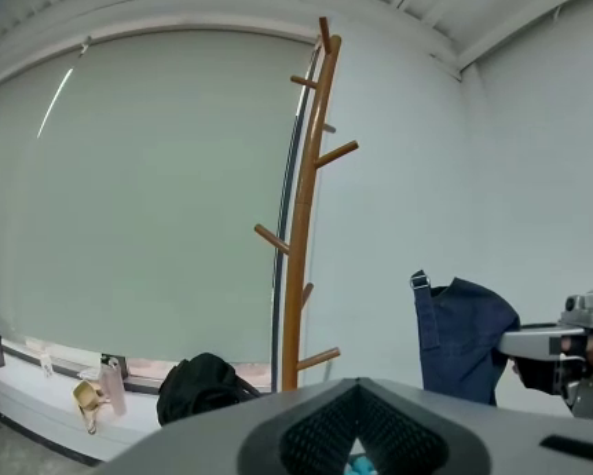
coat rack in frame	yes
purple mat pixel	not in frame
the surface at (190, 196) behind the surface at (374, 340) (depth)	18.7cm
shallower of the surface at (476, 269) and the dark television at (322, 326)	not in the image
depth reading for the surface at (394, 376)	76.6cm
